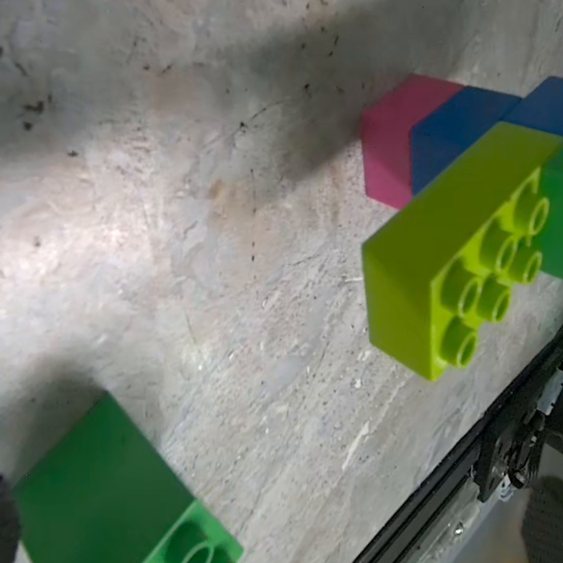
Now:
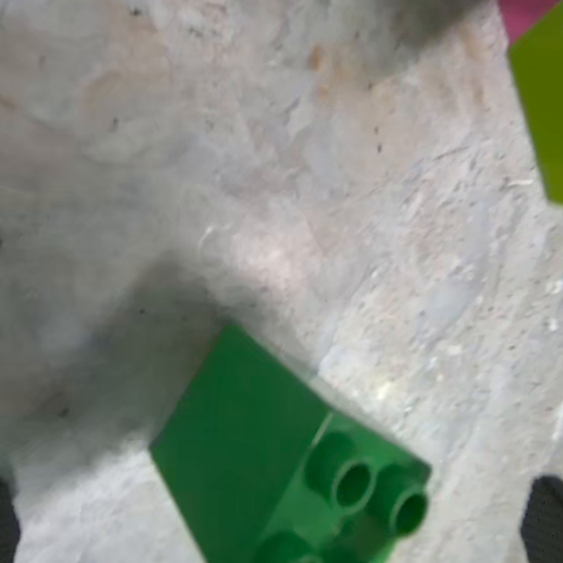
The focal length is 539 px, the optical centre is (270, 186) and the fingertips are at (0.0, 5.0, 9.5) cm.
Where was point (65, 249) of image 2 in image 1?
out of view
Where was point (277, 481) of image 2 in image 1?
[138, 562]
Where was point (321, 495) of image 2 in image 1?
out of view
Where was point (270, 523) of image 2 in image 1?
out of view
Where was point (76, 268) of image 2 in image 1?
out of view
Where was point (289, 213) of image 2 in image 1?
[173, 311]
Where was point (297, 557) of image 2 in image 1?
out of view
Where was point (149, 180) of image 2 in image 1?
[59, 291]
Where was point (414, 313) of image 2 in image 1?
[256, 383]
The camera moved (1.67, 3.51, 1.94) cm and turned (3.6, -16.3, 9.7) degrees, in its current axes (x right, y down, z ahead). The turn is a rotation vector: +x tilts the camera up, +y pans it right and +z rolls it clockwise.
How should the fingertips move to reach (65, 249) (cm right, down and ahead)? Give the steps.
Match in image 1: out of view, so can't triangulate
Depth ~ 9.9 cm
Right of the camera = (x - centre x) * depth / focal length = (65 - 270) * 9.9 / 539 = -3.8 cm
Down from the camera = (y - centre y) * depth / focal length = (249 - 186) * 9.9 / 539 = 1.2 cm
Offset = (right, down, depth) - fingertips = (-3.8, 1.2, 9.9) - (0.0, 5.0, 9.5) = (-3.8, -3.8, 0.4) cm
Between the fingers? no
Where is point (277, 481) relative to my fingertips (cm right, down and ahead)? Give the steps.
Match in image 1: (138, 562)
Lens distortion: small, but non-square pixels can throw off triangulation
Depth ~ 8.6 cm
Right of the camera ~ 0.1 cm
Down from the camera ~ 4.4 cm
Offset = (right, down, depth) - fingertips = (0.1, 4.4, 8.6) - (0.0, 5.0, 9.5) = (0.1, -0.6, -0.9) cm
Between the fingers? yes
